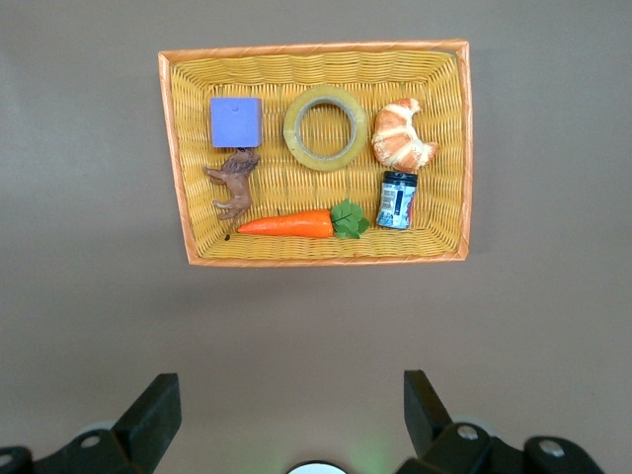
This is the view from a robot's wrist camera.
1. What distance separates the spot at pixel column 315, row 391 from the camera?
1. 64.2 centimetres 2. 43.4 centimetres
1.
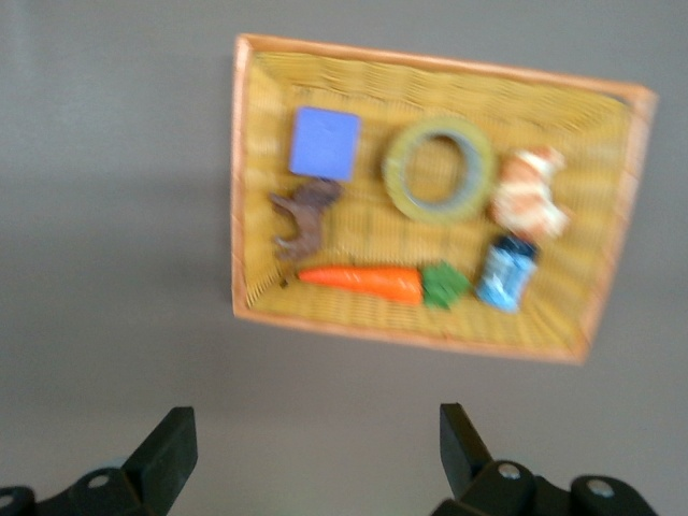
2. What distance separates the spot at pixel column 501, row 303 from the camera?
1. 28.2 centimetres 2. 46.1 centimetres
2.
